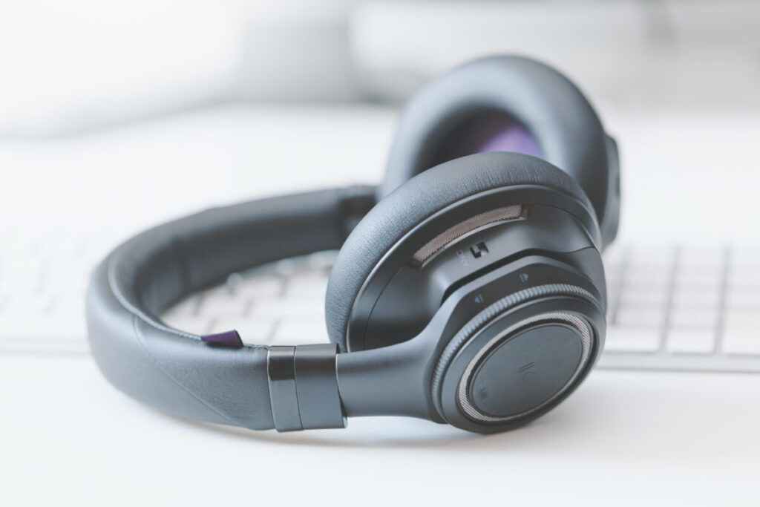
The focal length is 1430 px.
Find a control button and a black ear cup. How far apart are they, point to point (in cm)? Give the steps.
Control button: pixel (526, 370), depth ≈ 48.2 cm
Black ear cup: pixel (428, 204), depth ≈ 47.0 cm
Offset in the image plane ≈ 6.5 cm
Depth offset = 48.2 - 47.0 = 1.2 cm
Total distance = √(offset in the image plane² + depth offset²) = √(6.5² + 1.2²) = 6.6 cm
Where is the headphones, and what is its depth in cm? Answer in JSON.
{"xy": [402, 273], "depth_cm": 47.8}
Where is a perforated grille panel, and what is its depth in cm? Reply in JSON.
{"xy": [466, 229], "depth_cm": 47.5}
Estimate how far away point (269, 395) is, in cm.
48.1
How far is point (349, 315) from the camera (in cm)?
48.6
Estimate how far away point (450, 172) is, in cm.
47.8
